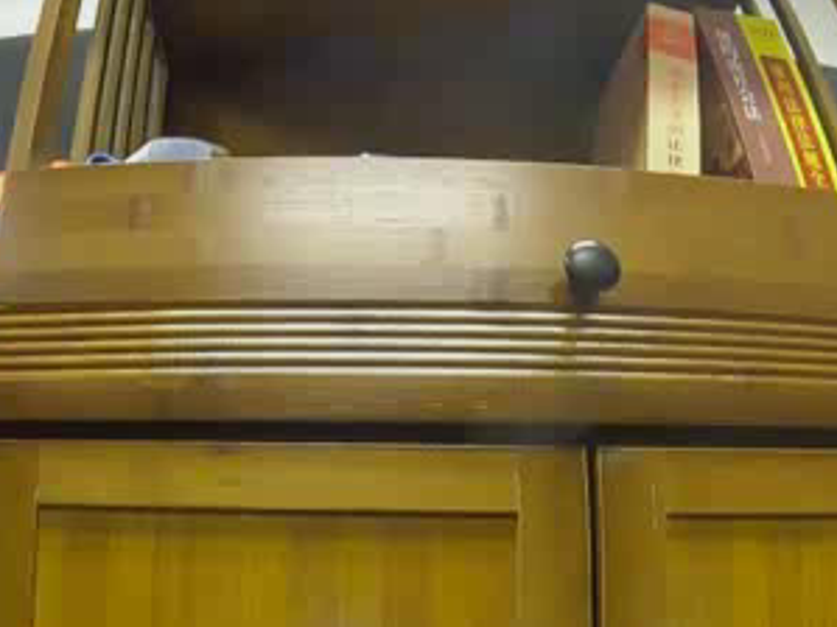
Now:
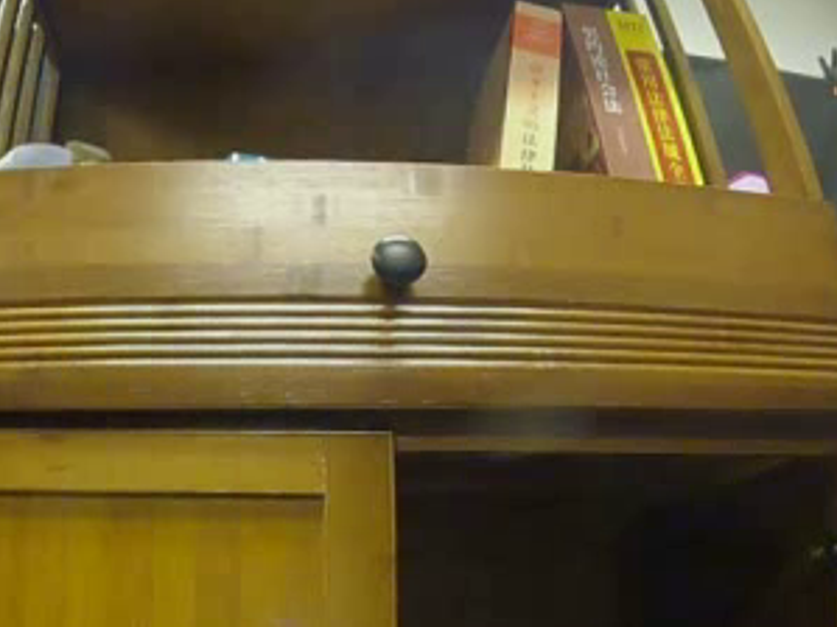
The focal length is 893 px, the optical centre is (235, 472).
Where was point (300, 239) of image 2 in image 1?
[483, 241]
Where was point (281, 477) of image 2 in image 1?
[472, 494]
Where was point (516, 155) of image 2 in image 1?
[663, 160]
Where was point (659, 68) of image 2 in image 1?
[792, 74]
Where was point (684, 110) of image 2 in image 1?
[820, 116]
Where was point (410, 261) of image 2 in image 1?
[601, 267]
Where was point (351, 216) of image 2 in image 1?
[531, 219]
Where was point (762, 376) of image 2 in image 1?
out of view
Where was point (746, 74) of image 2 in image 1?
out of view
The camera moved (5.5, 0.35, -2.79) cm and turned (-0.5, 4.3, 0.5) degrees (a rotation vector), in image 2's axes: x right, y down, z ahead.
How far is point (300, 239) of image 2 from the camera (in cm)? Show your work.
In image 1: (483, 241)
Lens distortion: too large to triangulate
Estimated depth ~ 45.5 cm
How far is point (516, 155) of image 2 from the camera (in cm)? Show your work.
In image 1: (663, 160)
Lens distortion: too large to triangulate
Estimated depth ~ 62.5 cm
